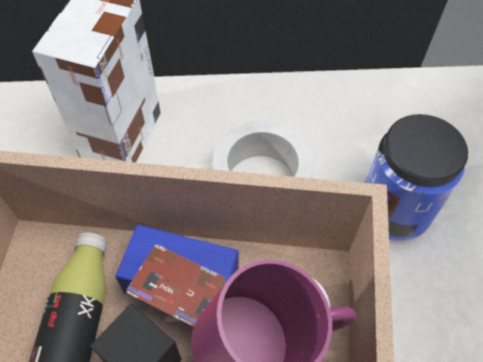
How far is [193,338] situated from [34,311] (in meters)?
0.20

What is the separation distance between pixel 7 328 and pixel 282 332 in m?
0.27

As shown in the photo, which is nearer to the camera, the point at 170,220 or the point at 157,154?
the point at 170,220

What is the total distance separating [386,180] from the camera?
0.51 metres

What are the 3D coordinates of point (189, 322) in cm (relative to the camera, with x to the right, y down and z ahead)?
(-4.5, 12.4, 47.8)

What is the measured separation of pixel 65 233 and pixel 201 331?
0.795ft

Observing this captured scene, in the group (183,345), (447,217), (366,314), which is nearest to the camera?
(366,314)

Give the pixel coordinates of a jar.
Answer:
(417,171)

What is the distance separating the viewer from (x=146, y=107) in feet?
2.01

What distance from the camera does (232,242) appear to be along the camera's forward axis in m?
0.58

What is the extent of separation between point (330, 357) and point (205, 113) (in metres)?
0.32

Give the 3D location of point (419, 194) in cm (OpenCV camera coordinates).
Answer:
(16.1, 1.2, 49.4)

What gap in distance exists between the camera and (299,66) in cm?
114.1

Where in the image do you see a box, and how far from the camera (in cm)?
(101, 77), 48.8 cm

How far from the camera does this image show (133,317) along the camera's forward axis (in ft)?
1.54

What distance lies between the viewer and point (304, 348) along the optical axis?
1.346 ft

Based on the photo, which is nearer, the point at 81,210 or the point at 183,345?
the point at 183,345

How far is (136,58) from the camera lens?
1.812 feet

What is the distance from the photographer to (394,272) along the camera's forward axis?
1.847 feet
